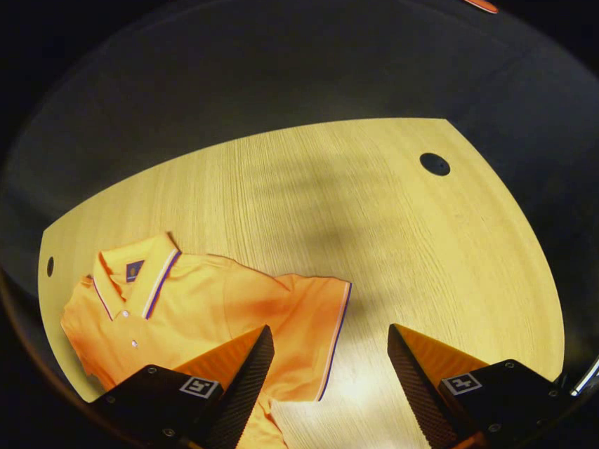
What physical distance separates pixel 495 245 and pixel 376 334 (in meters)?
0.21

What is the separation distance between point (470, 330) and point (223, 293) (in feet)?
0.94

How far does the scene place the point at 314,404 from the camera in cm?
15.6

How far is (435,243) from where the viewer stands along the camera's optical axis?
0.766ft

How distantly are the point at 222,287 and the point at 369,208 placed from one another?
0.657ft

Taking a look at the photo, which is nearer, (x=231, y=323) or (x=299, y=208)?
(x=231, y=323)

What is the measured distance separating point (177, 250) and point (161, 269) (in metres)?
0.03

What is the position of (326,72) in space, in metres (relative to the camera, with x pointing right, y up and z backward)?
(0.027, 0.231, -0.234)

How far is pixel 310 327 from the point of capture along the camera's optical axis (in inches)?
7.88

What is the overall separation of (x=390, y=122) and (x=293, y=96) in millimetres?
187

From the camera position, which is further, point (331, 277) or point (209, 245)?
point (209, 245)

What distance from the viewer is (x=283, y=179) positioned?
29.8 cm

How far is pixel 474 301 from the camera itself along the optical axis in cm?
19.0

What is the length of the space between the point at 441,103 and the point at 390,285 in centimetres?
37.5

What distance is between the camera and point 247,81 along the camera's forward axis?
0.23 meters

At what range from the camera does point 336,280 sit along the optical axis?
223 mm

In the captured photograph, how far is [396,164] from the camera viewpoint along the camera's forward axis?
0.984 feet

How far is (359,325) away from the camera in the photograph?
0.20m

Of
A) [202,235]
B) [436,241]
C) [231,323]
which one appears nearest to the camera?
[231,323]

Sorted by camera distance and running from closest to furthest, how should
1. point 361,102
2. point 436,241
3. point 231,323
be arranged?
1. point 231,323
2. point 436,241
3. point 361,102

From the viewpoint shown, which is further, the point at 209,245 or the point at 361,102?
the point at 361,102

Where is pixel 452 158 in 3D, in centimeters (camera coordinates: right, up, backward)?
(25.3, 13.4, -30.2)

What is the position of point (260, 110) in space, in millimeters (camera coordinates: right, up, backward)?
(-62, 192, -294)
